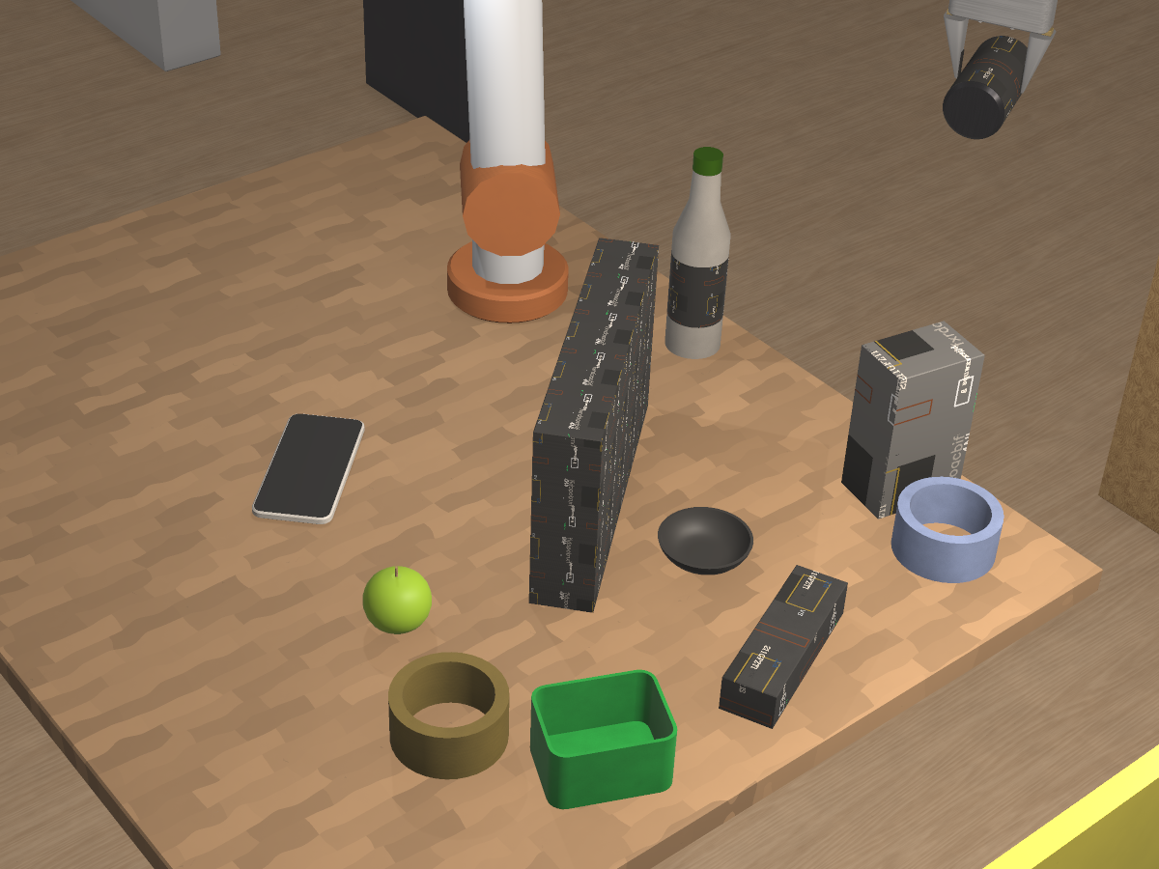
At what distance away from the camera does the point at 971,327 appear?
3583 millimetres

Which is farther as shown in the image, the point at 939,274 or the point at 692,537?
the point at 939,274

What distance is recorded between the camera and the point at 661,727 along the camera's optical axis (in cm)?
157.7

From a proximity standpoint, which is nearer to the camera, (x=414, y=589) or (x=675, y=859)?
(x=414, y=589)

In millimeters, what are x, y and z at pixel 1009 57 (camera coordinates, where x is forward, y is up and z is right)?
(2028, 397, 453)

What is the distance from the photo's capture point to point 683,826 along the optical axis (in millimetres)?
1537

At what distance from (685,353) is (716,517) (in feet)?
0.948

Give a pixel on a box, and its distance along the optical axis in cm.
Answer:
(910, 413), 178.4 cm

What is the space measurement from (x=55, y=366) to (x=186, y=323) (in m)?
0.149

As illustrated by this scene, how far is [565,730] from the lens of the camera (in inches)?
63.24

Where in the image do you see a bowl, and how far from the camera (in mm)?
[705, 540], 1812 mm

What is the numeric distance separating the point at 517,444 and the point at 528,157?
12.23 inches

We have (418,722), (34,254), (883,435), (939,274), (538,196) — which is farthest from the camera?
(939,274)

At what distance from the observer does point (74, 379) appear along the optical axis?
1988mm

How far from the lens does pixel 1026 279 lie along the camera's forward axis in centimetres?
372.4

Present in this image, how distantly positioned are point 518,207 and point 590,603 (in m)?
0.495

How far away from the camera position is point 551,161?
6.800ft

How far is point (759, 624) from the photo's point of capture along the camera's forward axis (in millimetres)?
1671

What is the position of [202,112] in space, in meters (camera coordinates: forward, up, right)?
(4.150, 0.694, -0.812)
